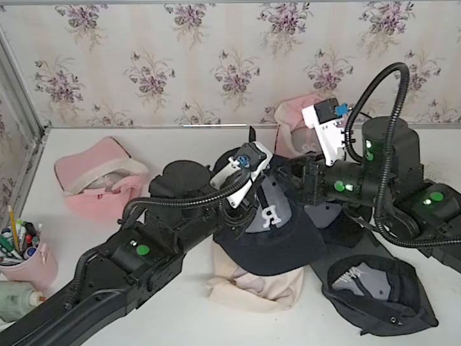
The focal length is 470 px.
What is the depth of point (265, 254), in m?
0.830
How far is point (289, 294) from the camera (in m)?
0.908
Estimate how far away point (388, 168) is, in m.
0.567
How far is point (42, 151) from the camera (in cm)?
119.2
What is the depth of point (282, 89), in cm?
121.6
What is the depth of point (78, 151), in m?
1.191
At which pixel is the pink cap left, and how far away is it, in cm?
(99, 182), 111.5 cm
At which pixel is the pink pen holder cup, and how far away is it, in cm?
(18, 252), 90.5 cm
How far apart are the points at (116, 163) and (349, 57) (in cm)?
62.3
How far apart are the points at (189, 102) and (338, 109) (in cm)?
64.0
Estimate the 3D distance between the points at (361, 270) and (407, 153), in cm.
46.3
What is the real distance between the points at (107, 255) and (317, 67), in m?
0.800
